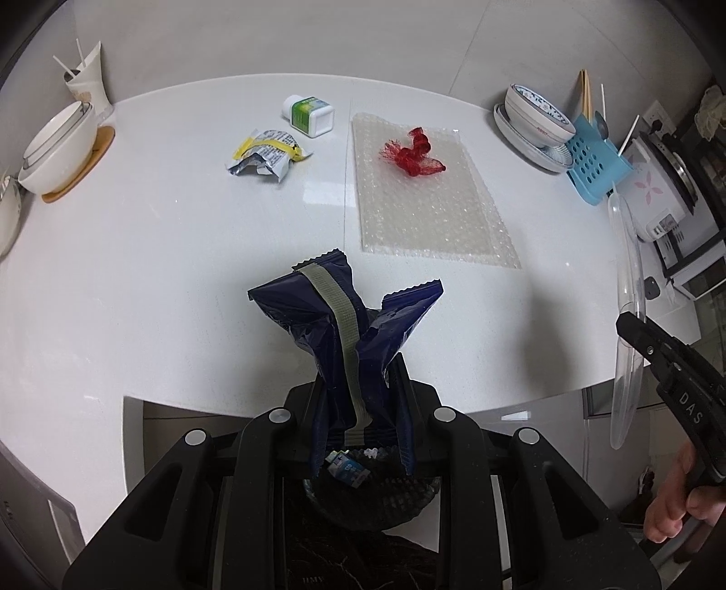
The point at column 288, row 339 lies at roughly 22.0 cm from the camera.
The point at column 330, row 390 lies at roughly 9.5 cm from the camera.
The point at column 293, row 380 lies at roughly 20.9 cm from the camera.
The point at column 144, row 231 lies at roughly 23.0 cm from the camera.
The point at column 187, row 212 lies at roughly 24.7 cm from the camera.
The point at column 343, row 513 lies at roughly 44.0 cm from the camera.
